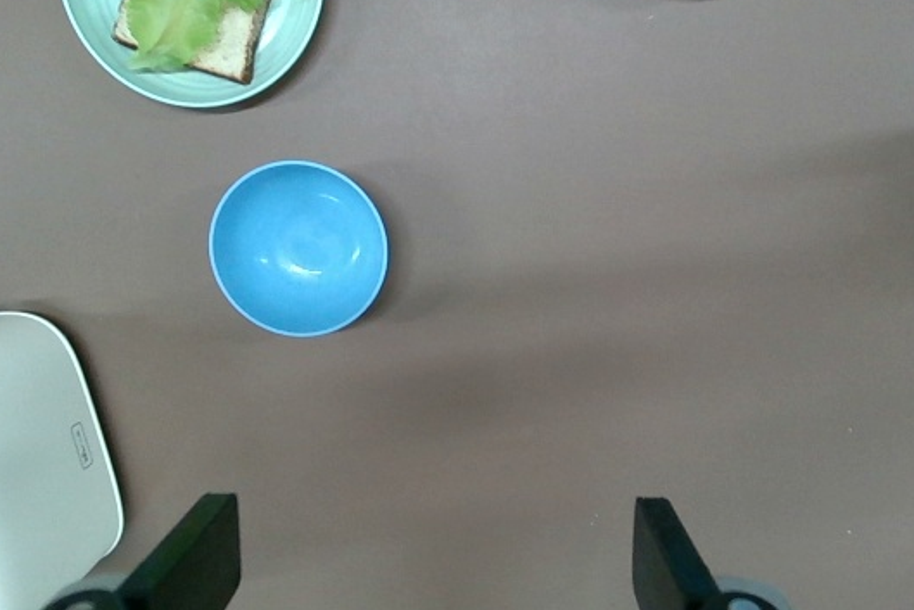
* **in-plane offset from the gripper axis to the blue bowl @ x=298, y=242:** 14 centimetres to the left; 4 centimetres up.
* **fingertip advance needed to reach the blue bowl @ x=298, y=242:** 39 centimetres.
